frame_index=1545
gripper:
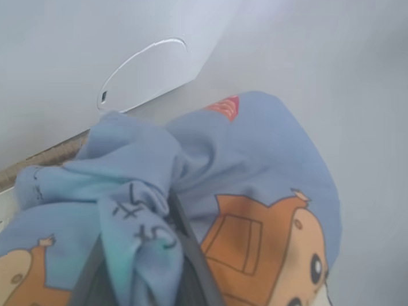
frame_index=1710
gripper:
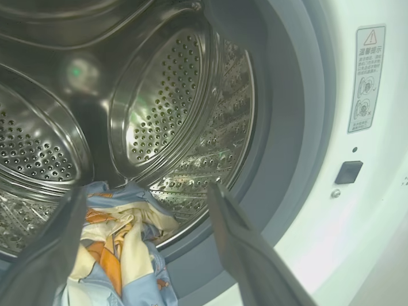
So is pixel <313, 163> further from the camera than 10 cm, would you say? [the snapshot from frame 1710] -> Yes.
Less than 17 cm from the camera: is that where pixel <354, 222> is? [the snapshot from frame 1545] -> No.
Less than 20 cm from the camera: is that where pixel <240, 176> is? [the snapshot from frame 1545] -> Yes.
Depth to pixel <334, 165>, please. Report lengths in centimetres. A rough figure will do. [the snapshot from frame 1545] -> 40 cm.
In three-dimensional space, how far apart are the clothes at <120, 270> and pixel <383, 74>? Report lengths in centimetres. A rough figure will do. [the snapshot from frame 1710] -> 25 cm.
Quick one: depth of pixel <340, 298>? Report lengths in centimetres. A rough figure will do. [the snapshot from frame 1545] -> 35 cm.
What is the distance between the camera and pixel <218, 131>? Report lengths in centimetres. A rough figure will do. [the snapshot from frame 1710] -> 47 cm.
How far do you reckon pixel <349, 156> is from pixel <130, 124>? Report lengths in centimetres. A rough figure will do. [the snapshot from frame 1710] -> 34 cm.
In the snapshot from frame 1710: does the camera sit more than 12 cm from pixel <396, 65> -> Yes.
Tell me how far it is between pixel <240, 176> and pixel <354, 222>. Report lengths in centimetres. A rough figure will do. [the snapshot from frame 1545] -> 33 cm.
